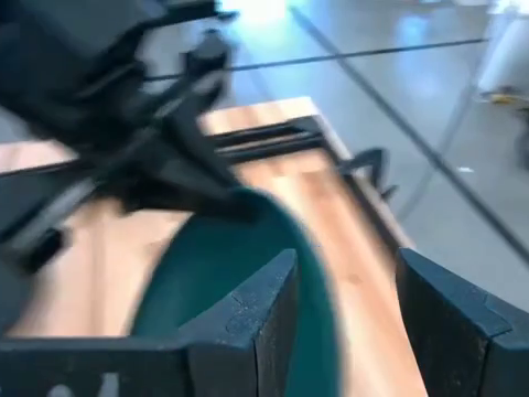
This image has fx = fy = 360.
the dark teal plate at column 220, row 248 L/R of the fingertips: Left
the dark teal plate at column 220, row 248 forward offset from the fingertips along the gripper's axis: 10.9 cm
